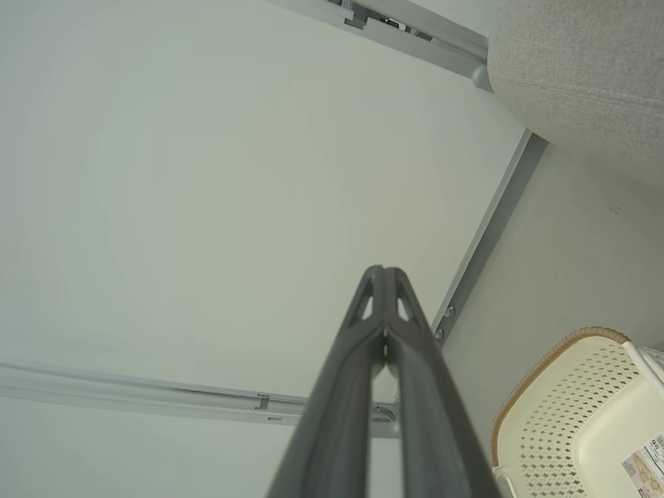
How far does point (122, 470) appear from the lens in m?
0.79

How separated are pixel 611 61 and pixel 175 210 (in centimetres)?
77.8

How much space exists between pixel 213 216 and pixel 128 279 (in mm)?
279

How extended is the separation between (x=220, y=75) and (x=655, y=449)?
0.89 metres

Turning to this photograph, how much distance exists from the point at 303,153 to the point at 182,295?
18.61 inches

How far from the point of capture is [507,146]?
2.263 feet

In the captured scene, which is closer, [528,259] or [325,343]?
[528,259]

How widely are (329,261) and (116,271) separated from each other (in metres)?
0.50

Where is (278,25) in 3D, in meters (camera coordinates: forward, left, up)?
(0.606, 0.095, 0.397)

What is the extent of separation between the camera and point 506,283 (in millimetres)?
759

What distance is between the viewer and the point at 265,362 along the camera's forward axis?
991 mm

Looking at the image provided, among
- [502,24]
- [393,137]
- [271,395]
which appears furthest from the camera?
[271,395]

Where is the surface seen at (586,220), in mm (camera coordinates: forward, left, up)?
(565, -464, 52)

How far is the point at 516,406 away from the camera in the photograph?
0.47 meters

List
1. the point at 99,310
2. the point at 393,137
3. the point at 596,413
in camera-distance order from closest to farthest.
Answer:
the point at 596,413, the point at 393,137, the point at 99,310

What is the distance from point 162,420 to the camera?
88.4cm

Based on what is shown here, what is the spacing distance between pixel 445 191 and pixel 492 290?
0.938 feet

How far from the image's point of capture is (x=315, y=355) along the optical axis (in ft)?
3.20

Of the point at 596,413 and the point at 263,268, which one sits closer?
the point at 596,413

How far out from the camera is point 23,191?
2.468 feet

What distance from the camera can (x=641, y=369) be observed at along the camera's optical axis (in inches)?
11.05

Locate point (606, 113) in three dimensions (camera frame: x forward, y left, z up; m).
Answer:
(0.213, -0.192, 0.096)

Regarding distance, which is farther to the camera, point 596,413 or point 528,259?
point 528,259
